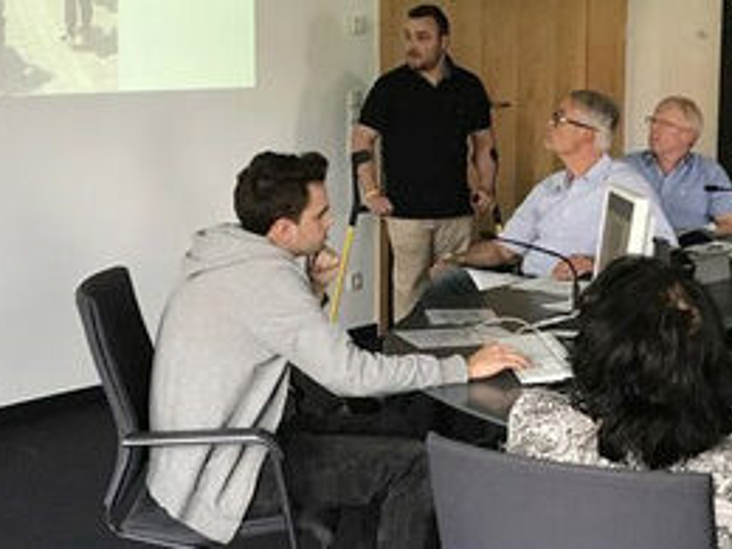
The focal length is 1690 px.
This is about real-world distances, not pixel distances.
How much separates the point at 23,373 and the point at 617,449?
3.61 metres

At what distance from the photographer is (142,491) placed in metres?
3.29

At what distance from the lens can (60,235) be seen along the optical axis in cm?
576

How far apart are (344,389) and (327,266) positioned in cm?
72

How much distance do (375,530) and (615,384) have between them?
3.77 ft

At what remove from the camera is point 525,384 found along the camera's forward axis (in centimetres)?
320

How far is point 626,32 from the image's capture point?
753cm

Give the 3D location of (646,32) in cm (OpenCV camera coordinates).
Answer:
(124, -108, 758)

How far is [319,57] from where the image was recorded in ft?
22.0

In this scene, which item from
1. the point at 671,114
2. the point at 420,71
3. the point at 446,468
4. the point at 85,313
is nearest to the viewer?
the point at 446,468

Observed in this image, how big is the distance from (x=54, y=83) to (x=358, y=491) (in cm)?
277

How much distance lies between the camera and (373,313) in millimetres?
7250

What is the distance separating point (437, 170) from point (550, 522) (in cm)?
403

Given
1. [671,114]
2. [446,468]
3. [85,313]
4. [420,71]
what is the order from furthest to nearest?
[420,71], [671,114], [85,313], [446,468]

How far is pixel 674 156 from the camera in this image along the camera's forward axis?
17.2 ft

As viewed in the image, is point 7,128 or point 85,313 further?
point 7,128

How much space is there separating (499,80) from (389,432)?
4114 mm

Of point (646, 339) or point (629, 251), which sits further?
point (629, 251)

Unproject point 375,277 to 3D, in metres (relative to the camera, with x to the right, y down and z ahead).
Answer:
(0.04, 0.01, 7.18)

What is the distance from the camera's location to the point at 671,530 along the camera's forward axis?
217 centimetres

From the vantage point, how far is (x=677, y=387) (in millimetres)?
2437

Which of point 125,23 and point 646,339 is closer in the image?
point 646,339

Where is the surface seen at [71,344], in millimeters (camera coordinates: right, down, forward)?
(-1032, 247, 5879)
